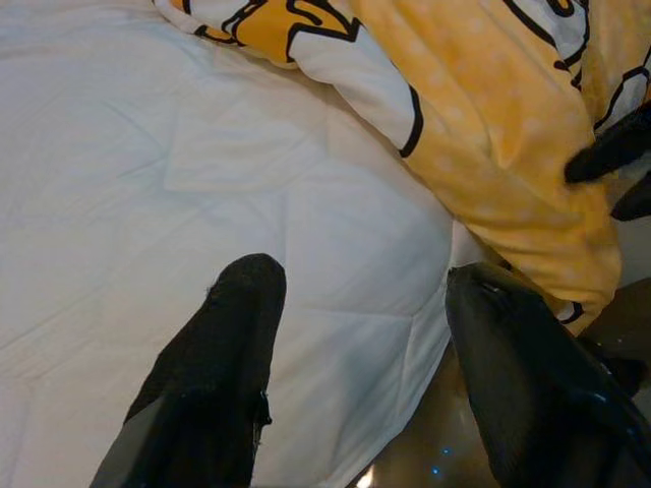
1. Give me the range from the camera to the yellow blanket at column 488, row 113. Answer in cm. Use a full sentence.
The depth at the yellow blanket at column 488, row 113 is 29.4 cm.
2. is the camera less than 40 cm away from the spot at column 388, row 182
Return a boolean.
true
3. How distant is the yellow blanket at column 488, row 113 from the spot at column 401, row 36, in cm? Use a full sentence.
Measured in 3D, the distance from the spot at column 401, row 36 to the yellow blanket at column 488, row 113 is 8.3 cm.
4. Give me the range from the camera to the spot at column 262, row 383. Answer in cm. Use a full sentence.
The camera sees the spot at column 262, row 383 at a depth of 8.3 cm.
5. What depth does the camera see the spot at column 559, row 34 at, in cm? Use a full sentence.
The distance between the lens and the spot at column 559, row 34 is 30.4 cm.
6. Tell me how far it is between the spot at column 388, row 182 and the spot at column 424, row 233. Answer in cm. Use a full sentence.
Taking depth into account, the spot at column 388, row 182 and the spot at column 424, row 233 are 4.3 cm apart.
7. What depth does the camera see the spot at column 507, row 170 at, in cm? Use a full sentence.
The spot at column 507, row 170 sits 29.1 cm from the camera.
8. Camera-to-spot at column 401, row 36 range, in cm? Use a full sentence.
The spot at column 401, row 36 is at a depth of 29.5 cm.
